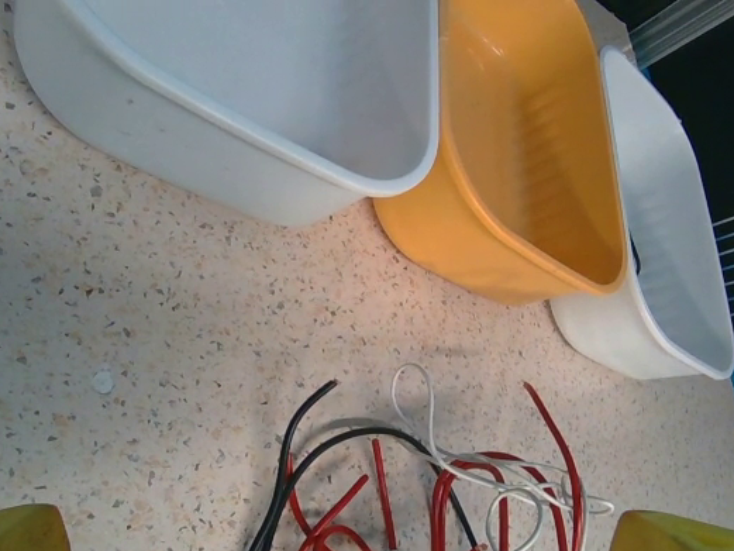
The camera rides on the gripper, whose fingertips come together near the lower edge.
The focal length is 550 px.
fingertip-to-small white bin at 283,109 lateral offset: 3cm left
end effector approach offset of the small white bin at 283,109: 22cm
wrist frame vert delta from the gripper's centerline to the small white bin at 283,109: 5cm up
